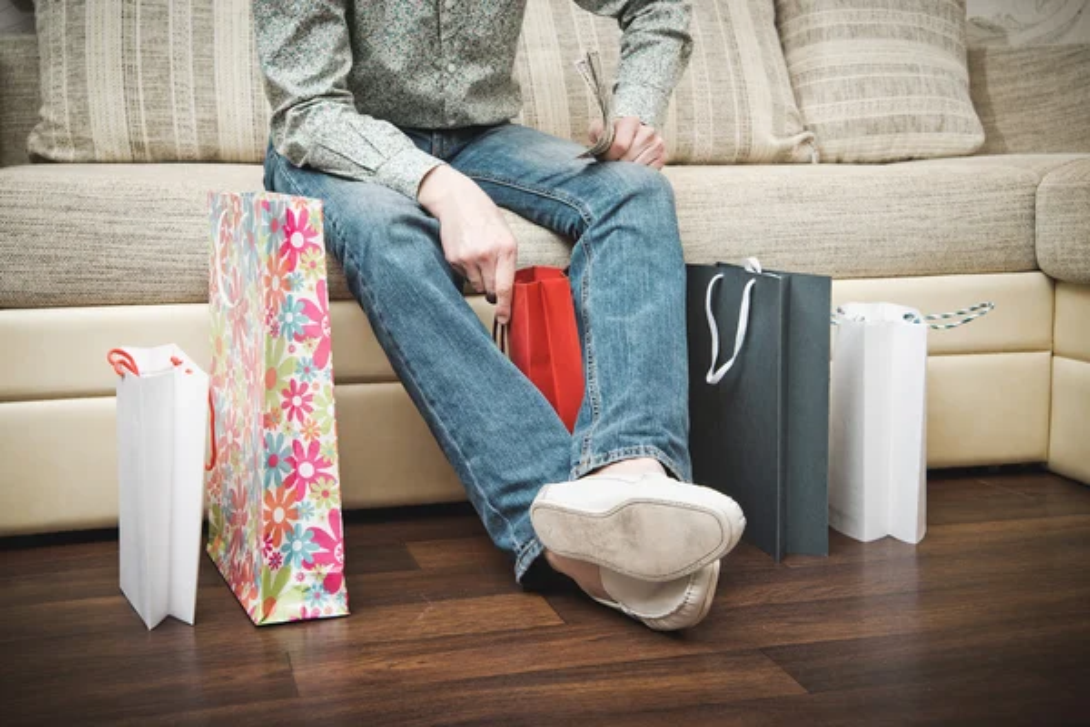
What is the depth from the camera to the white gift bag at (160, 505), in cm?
108.3
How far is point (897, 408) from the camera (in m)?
1.351
